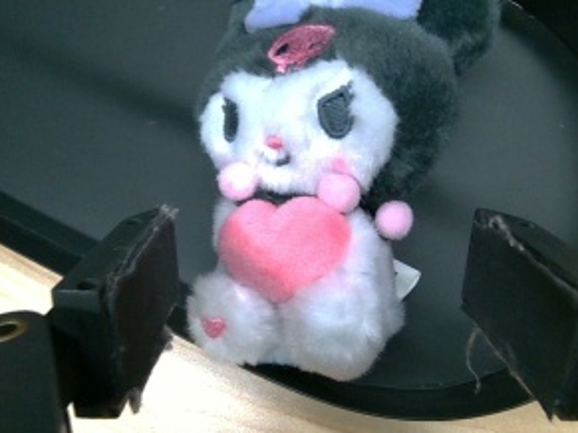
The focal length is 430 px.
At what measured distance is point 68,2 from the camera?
0.177 m

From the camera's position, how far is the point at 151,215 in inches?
3.73

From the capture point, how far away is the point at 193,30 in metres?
0.168

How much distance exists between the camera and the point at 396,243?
5.76 inches

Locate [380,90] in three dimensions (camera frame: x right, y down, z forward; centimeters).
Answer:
(2.1, -3.0, 10.2)

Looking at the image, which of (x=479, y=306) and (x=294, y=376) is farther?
(x=294, y=376)

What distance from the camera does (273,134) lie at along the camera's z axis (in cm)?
10.9

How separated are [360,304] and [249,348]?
29 mm

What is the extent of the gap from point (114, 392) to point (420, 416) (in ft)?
0.274

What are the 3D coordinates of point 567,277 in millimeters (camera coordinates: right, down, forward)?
(46, 10, 71)

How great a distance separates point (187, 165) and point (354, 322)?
9.4cm

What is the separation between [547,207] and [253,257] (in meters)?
0.104

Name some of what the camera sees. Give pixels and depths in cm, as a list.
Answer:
- plush toy (316, 181): 10.5 cm
- black tray (561, 132): 14.6 cm

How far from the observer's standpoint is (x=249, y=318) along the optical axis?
100mm

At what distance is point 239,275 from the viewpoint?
102 mm

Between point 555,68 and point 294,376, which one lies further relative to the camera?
point 555,68

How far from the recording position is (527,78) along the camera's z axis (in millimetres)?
151

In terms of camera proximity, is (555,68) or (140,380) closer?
(140,380)
